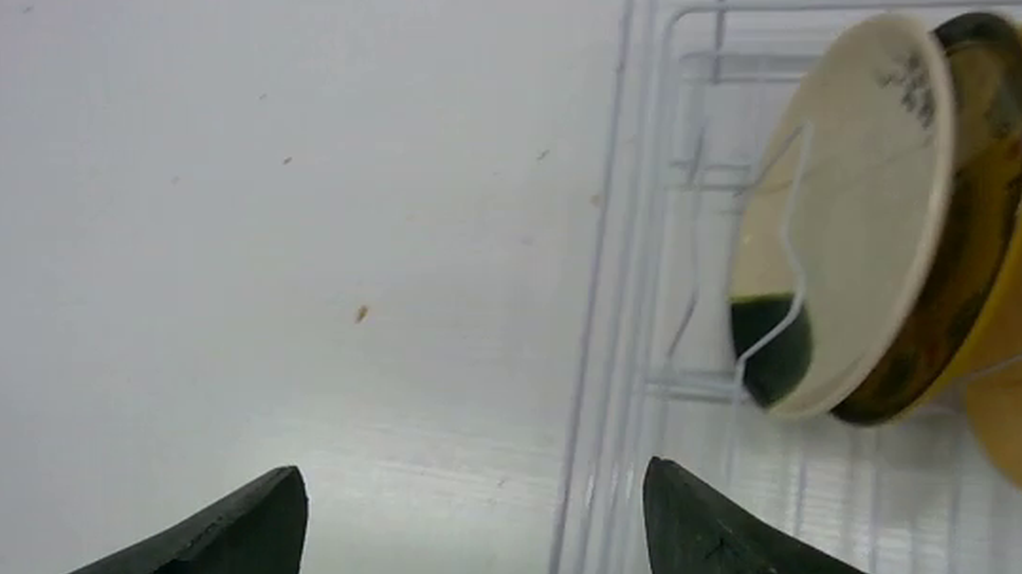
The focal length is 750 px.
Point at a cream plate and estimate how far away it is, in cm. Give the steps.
Pixel: (878, 107)
Edges: (776, 414), (913, 20)
Apparent span = √((913 − 776)² + (414 − 20)²) = 417 px
True span ≈ 14.2 cm
Distance = focal length × true span ÷ apparent span = 750 × 14.2 ÷ 417 = 25.5 cm
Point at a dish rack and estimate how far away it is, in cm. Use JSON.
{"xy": [730, 17], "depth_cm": 40.5}
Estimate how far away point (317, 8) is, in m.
0.471
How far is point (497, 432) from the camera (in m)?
0.378
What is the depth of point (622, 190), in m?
0.395
